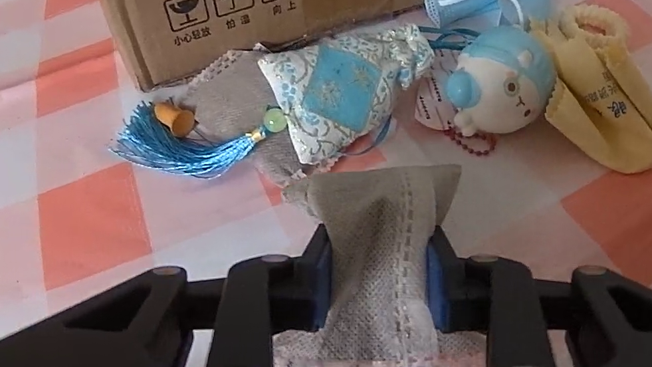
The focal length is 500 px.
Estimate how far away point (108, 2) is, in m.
0.20
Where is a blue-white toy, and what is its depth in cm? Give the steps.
Position in the image: (499, 88)
Edges: (488, 31), (512, 131)
Size in pixels = sqrt((512 - 488)**2 + (131 - 31)**2) = 103 px
Physical size ~ 4.6 cm
Depth = focal length * physical size / size in pixels = 500 * 4.6 / 103 = 22.3 cm
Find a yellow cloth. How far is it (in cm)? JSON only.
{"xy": [603, 106], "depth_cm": 21.8}
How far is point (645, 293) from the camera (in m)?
0.08
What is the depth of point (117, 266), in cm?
18.1
